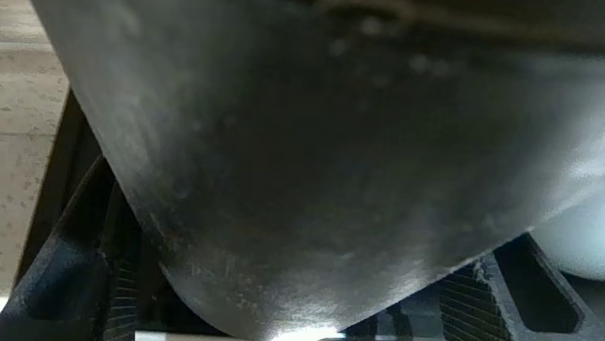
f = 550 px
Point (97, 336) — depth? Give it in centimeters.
8.4

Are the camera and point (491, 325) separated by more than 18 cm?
No.

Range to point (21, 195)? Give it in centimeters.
22.8

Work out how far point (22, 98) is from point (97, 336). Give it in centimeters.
17.6

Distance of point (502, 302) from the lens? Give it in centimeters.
9.8

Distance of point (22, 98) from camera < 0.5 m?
Yes.

